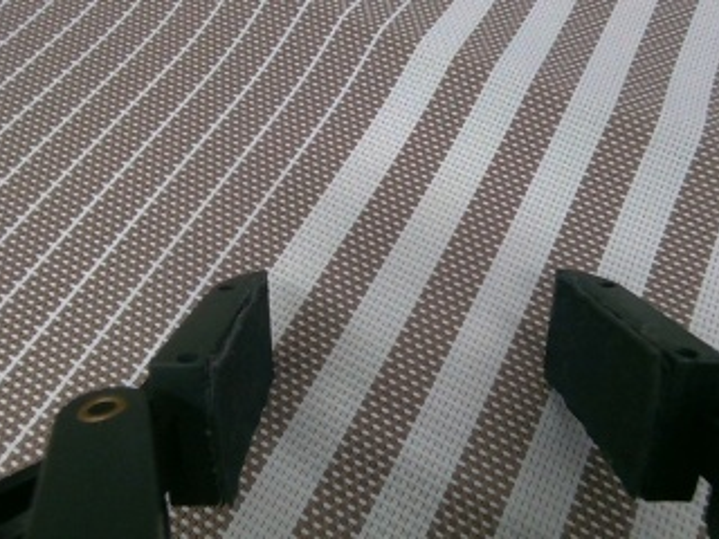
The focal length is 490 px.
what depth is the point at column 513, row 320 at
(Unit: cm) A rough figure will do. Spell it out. Eleven centimetres
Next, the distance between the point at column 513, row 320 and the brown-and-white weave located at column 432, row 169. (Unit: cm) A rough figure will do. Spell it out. Five centimetres
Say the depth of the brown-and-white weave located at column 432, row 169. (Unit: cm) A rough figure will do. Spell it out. Thirteen centimetres
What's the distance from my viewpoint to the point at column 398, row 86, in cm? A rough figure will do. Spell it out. Fourteen centimetres
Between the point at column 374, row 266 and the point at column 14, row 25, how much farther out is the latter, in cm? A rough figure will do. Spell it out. Three centimetres
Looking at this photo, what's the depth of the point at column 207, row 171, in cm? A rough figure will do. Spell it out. Thirteen centimetres
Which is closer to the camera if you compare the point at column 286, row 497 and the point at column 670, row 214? The point at column 286, row 497
